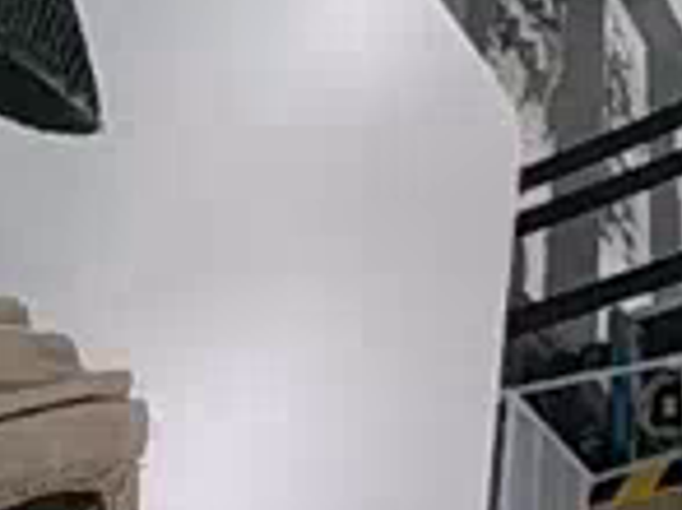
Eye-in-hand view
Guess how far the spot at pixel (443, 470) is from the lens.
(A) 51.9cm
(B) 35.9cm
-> (A)
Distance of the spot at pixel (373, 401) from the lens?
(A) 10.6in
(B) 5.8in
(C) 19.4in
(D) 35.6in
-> (C)
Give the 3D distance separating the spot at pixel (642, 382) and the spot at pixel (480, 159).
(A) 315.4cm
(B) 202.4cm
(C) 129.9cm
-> (B)
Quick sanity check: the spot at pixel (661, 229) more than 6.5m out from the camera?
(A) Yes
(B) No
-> (B)
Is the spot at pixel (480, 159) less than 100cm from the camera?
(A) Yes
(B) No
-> (A)
